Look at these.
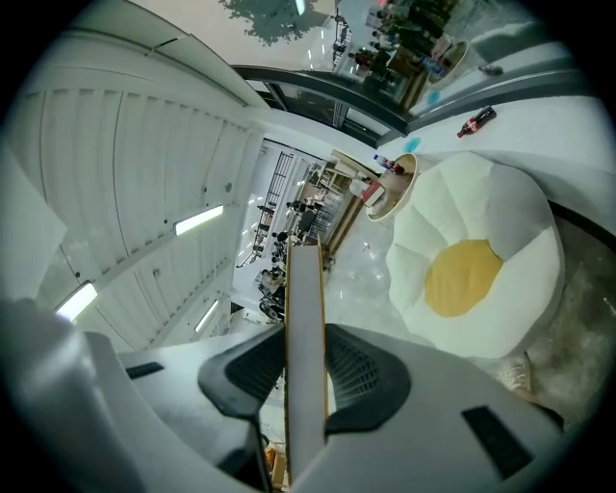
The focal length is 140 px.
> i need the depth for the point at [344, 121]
1.42 m.
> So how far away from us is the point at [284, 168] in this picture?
5.07 m.
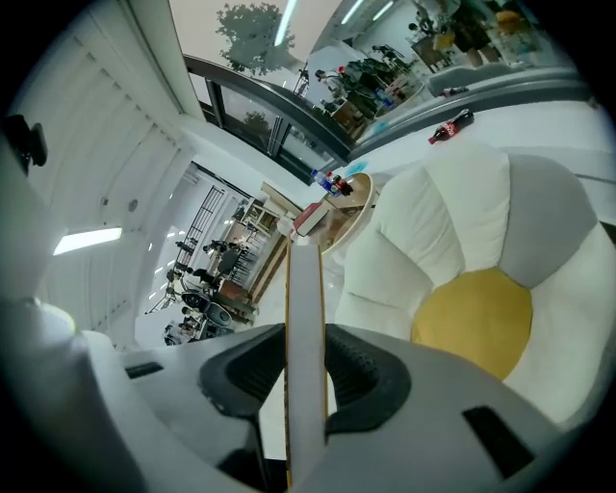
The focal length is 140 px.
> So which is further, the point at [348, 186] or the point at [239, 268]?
The point at [239, 268].
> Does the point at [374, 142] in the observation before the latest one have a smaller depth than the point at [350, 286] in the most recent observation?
No.
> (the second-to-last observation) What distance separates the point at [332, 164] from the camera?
2.81 m.
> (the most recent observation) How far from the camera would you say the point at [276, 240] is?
2.54 m.
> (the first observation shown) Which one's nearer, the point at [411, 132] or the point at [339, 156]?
The point at [411, 132].
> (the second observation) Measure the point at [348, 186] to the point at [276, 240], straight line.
2.03 m.
